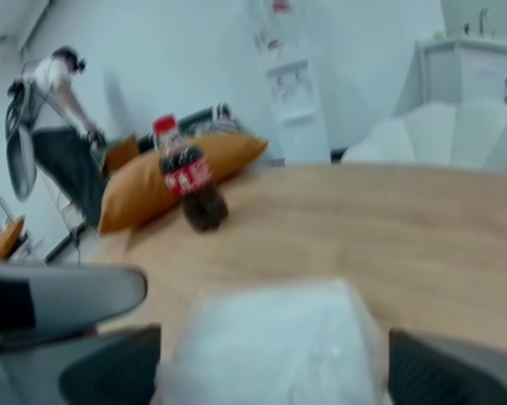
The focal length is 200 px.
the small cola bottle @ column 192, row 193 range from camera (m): 0.250
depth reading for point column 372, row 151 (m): 0.760
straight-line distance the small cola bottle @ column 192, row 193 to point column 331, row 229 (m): 0.171
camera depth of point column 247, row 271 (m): 0.193
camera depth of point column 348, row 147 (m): 1.425
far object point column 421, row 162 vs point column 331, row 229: point column 421, row 162
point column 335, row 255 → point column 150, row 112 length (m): 2.009
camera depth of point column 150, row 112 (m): 1.691
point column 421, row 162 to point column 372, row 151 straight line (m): 0.220
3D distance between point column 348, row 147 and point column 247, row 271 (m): 1.506
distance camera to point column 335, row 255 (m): 0.173
